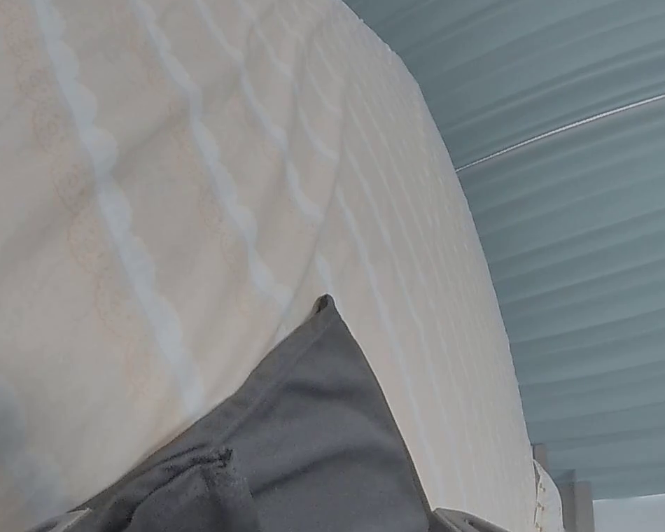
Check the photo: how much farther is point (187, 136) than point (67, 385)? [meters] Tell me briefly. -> Relative to the camera, point (187, 136) is deeper than point (67, 385) by 0.097 meters.
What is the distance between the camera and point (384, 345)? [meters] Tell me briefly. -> Relative to the camera, point (384, 345) sits at a depth of 0.332 meters.
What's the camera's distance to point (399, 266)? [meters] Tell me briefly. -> The distance between the lens and point (399, 266) is 0.430 meters.
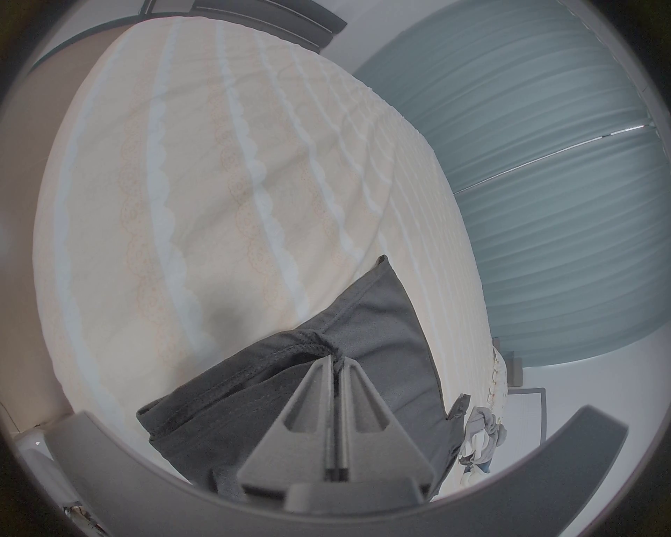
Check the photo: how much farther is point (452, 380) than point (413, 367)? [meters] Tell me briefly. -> Relative to the camera, point (452, 380) is deeper than point (413, 367) by 0.121 meters.
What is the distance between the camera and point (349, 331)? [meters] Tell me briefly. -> Relative to the camera, point (349, 331) sits at a depth of 0.158 meters.
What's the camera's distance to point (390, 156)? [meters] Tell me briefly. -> The distance between the lens and point (390, 156) is 0.350 meters.
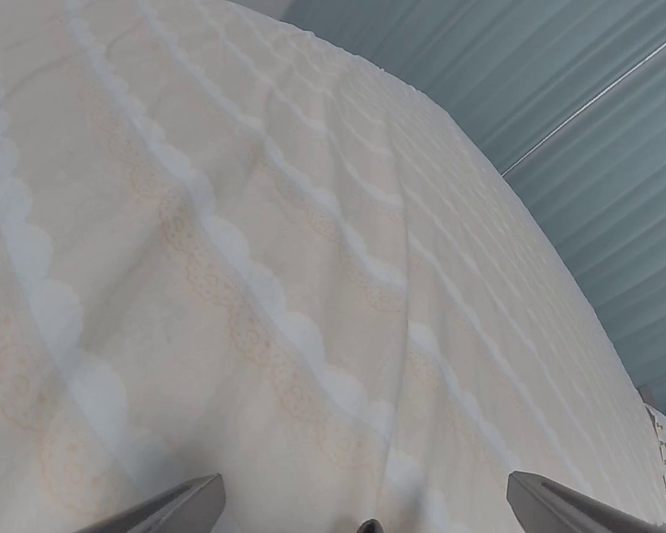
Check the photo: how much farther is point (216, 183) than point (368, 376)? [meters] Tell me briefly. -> Relative to the camera, point (216, 183) is deeper than point (368, 376) by 0.023 meters.
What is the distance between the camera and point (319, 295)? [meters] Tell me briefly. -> Relative to the camera, point (319, 295) sits at a depth of 0.151 meters.
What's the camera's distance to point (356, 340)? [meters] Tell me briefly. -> The distance between the lens and point (356, 340) is 0.146 meters.
